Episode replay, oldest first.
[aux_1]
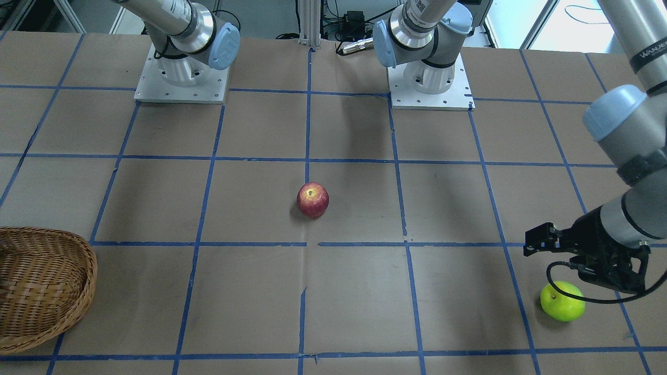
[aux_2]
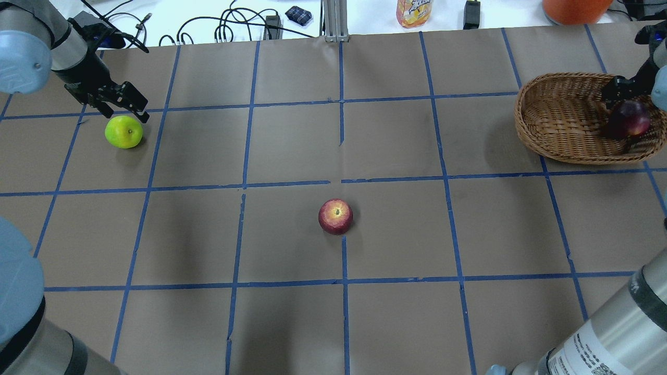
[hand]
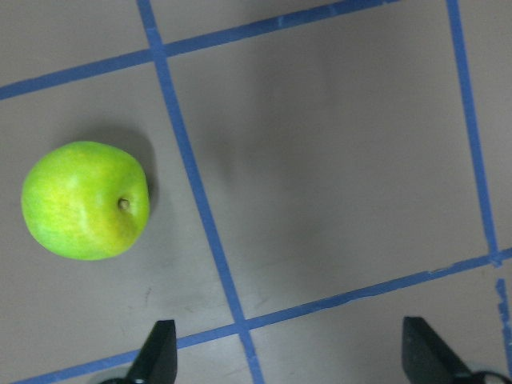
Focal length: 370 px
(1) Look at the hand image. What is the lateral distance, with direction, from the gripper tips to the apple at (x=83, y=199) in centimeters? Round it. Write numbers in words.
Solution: Left: twelve centimetres.
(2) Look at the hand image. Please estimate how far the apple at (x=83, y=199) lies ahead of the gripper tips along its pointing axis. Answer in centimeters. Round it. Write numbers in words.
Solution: Eight centimetres.
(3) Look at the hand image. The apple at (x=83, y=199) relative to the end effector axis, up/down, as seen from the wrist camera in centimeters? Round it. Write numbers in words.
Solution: Up: four centimetres.
